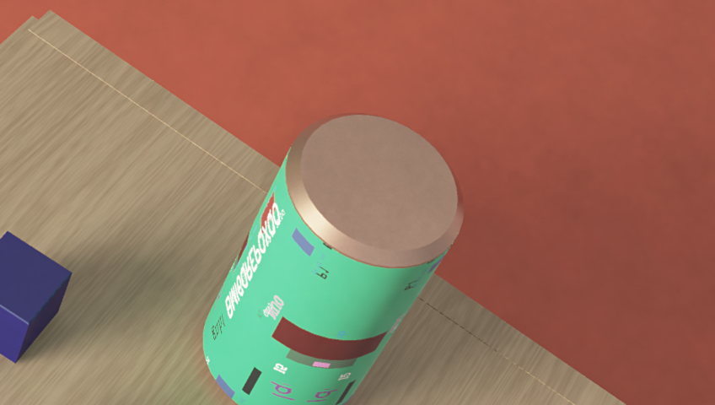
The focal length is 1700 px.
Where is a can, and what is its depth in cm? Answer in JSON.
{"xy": [331, 262], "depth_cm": 57.9}
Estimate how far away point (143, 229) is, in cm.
69.8
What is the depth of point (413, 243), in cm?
58.1
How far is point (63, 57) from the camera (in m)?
0.737
